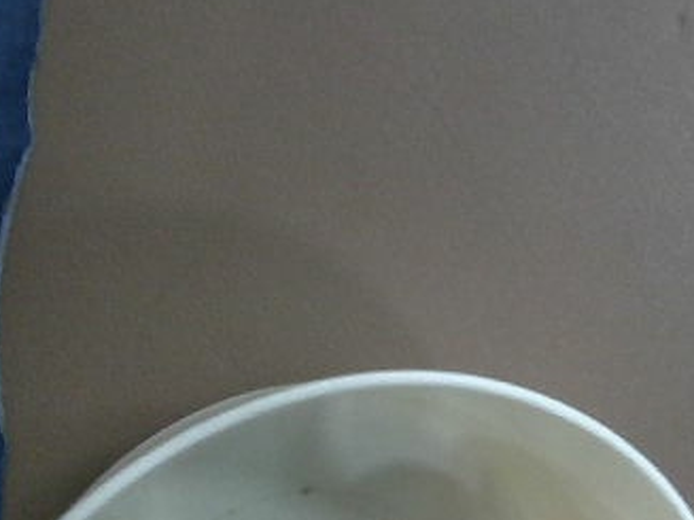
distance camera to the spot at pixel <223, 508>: 16.8 centimetres
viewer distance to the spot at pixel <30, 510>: 16.2 centimetres
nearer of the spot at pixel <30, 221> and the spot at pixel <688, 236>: the spot at pixel <30, 221>
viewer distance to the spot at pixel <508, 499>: 17.6 centimetres
